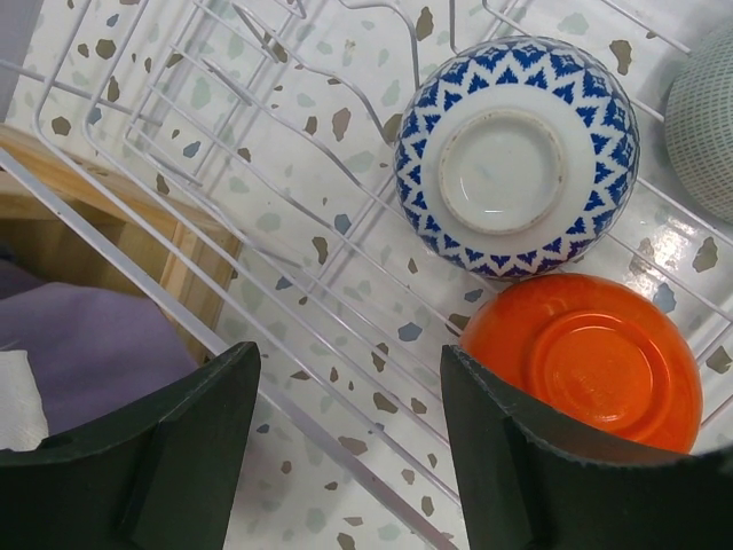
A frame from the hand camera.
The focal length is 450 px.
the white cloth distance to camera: 0.146 meters
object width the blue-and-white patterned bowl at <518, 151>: 0.103 meters
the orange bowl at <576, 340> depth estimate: 0.173 meters
